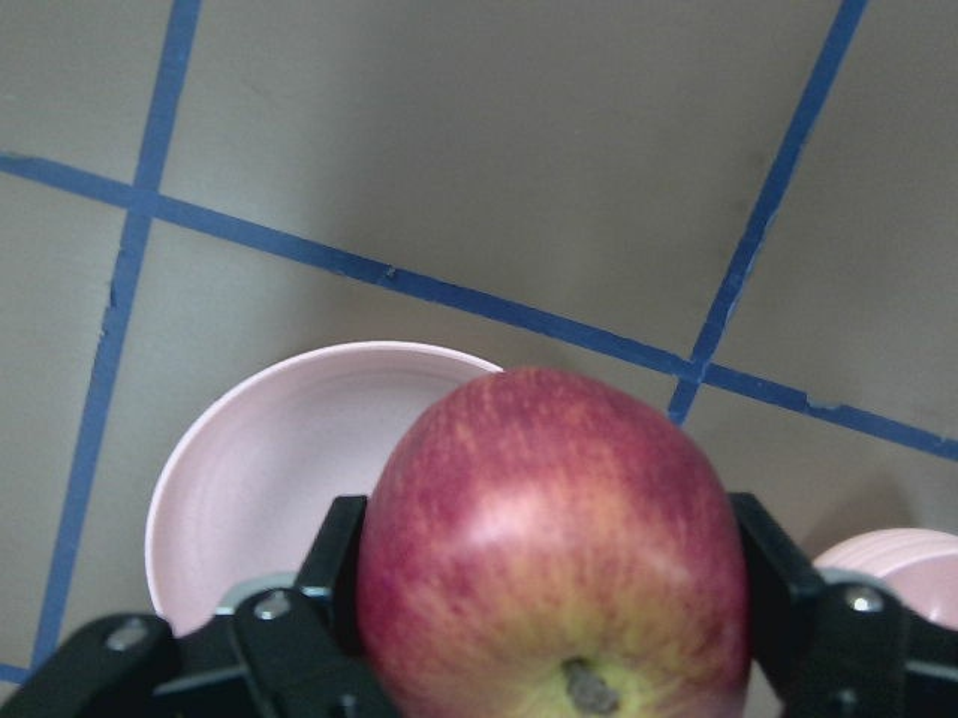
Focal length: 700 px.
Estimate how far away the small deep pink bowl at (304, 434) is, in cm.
29.1
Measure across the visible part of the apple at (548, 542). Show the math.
Physical span ≈ 6.9 cm
Edges: (361, 542), (738, 542)
Span in pixels = 738 − 361 = 377 px
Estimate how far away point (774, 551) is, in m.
0.124
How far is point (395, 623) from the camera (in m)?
0.117
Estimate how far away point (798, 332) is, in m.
0.304
